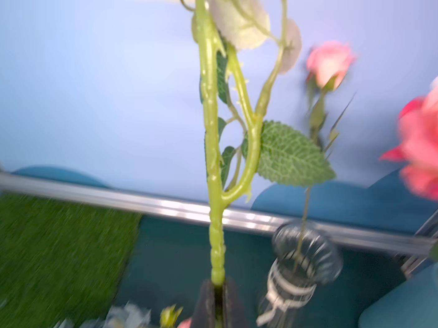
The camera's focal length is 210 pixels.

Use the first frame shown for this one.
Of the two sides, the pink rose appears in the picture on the right.
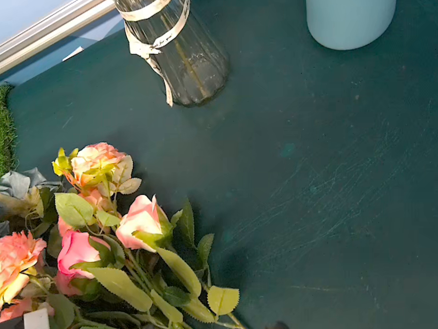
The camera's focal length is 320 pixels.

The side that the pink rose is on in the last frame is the left.
